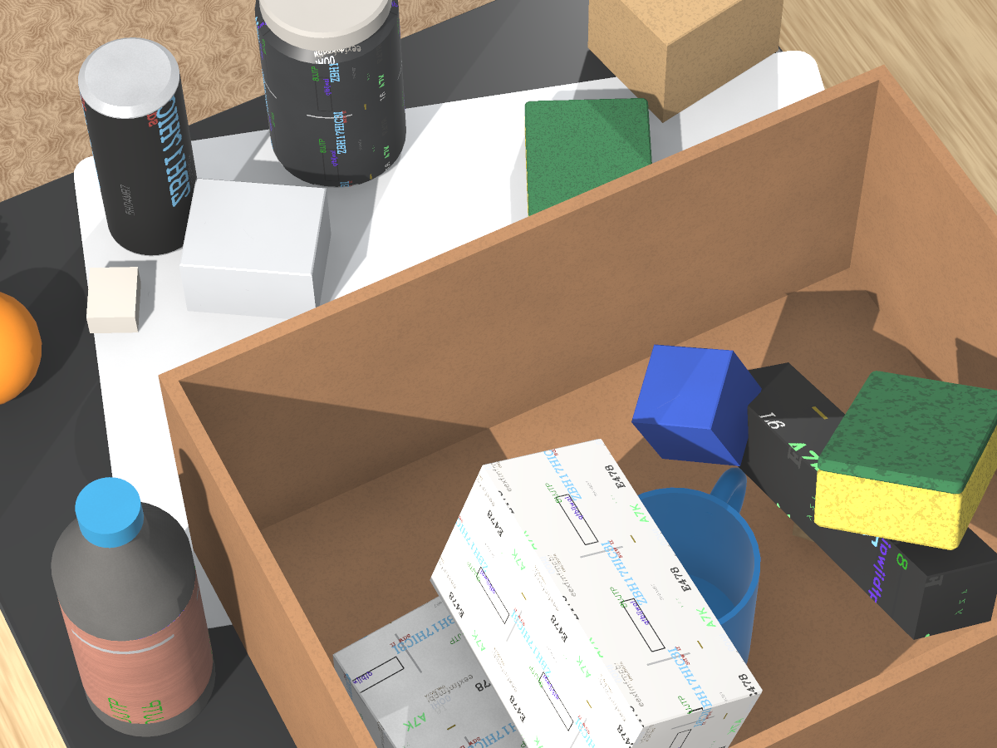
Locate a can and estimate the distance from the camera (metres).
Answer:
(139, 143), 1.557 metres

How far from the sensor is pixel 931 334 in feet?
5.140

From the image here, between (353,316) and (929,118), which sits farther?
(929,118)

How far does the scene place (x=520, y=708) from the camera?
1385mm

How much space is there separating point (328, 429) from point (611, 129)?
0.885 feet

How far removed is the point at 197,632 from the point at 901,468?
35.1cm

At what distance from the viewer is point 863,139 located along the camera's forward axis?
153.4 centimetres

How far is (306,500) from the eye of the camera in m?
1.550

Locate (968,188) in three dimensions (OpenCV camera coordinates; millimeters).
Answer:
(231, -91, 1458)

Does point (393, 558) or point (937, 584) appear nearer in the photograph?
point (937, 584)

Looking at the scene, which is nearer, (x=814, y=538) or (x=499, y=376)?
(x=814, y=538)

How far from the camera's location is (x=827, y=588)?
152.9 cm

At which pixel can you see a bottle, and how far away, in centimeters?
[133, 611], 138.7 centimeters

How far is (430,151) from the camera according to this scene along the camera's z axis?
1685 mm

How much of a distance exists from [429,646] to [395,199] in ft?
1.070

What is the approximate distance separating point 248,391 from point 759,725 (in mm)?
306

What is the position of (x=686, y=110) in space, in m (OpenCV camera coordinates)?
(0.108, -0.151, 1.699)

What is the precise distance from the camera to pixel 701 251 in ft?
5.066

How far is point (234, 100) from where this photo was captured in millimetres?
2175
